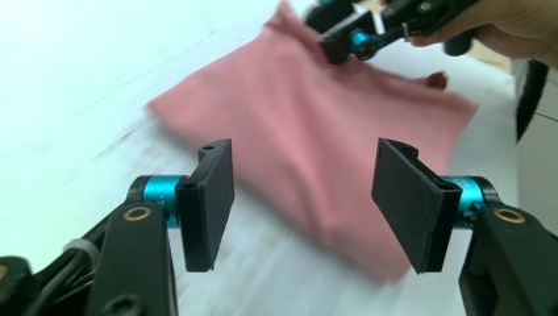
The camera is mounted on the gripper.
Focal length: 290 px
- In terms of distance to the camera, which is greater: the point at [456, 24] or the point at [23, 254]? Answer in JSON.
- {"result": "point at [456, 24]"}
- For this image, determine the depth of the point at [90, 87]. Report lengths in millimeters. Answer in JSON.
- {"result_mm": 214}
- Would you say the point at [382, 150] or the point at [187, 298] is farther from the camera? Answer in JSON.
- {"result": "point at [187, 298]"}
